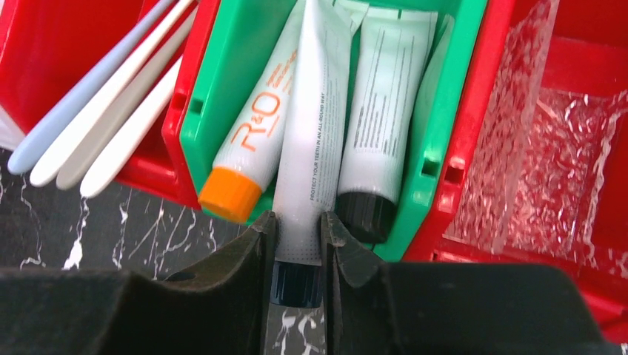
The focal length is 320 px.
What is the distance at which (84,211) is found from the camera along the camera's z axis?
246 mm

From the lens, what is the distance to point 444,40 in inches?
6.14

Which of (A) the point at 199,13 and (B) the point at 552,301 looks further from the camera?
(A) the point at 199,13

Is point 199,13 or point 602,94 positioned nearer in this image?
point 199,13

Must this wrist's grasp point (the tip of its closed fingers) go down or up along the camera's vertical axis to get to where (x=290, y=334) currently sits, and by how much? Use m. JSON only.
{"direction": "down", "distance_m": 0.088}

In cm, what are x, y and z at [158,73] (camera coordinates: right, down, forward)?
(-9.9, -6.8, 20.1)

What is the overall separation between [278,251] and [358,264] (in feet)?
0.21

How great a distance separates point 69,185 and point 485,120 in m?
0.23

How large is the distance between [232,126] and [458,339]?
0.16m

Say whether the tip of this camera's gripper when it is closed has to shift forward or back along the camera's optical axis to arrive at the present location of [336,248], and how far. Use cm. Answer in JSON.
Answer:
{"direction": "back", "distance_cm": 5.4}

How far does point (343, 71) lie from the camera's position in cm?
17.5

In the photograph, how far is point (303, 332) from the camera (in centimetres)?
21.7

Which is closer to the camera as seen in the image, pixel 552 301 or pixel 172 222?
pixel 552 301

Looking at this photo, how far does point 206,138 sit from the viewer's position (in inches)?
6.21

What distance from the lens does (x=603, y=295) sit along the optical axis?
15.8 centimetres

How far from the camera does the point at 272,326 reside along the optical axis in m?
0.22

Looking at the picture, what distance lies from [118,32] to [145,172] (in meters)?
0.11

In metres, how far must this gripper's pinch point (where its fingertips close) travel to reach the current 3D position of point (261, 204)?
0.03

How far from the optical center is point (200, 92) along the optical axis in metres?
0.15

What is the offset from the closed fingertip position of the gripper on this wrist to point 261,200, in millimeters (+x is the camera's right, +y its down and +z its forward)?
(-20, -7, 22)

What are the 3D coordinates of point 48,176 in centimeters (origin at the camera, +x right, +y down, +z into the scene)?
(-15.8, -0.3, 18.8)

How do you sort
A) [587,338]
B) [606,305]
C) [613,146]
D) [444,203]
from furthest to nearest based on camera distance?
[613,146], [606,305], [444,203], [587,338]

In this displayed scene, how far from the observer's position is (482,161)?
0.447ft

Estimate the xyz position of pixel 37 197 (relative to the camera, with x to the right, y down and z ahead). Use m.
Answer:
(-0.221, 0.014, 0.253)

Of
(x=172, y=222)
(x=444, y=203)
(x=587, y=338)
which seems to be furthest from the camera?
(x=172, y=222)

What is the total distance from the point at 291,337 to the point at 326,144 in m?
0.14

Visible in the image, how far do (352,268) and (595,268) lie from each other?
0.566 ft
